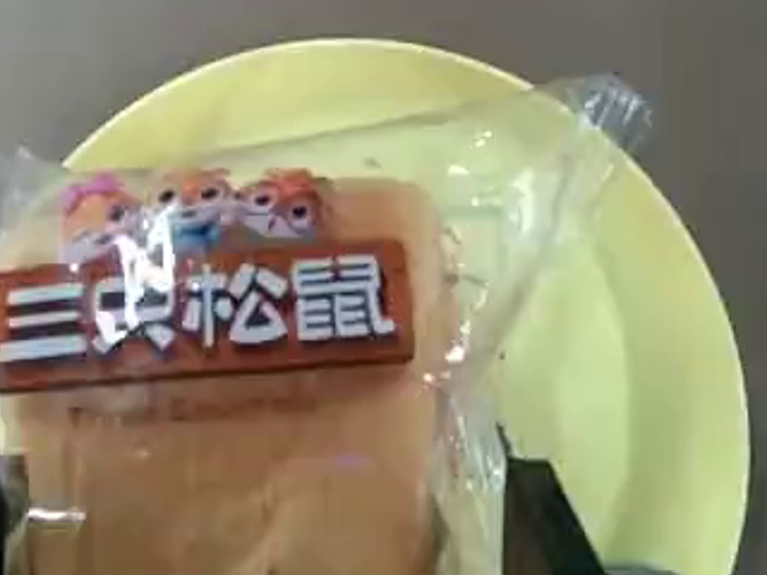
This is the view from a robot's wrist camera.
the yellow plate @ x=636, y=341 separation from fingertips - 11.4 cm
